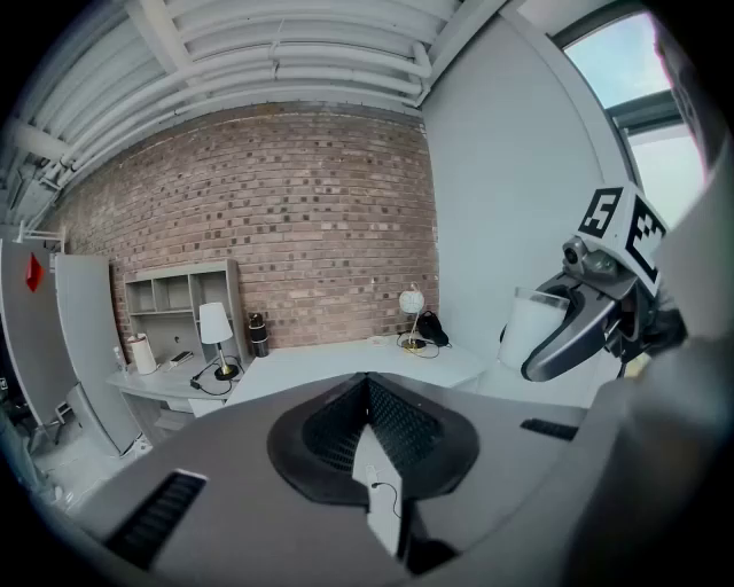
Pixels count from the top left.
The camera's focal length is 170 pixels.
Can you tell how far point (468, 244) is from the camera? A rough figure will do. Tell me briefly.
Point (468, 244) sits about 95 centimeters away.
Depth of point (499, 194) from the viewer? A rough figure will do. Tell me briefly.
It's about 68 centimeters away.
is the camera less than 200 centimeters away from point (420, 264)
Yes.
